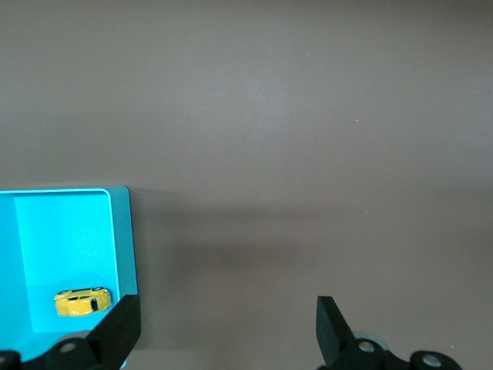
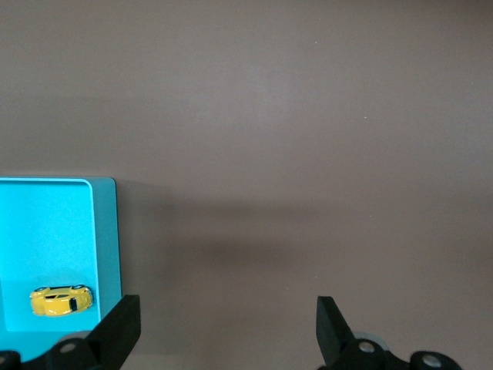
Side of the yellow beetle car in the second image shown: left.
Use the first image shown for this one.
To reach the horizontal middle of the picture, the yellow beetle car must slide right.
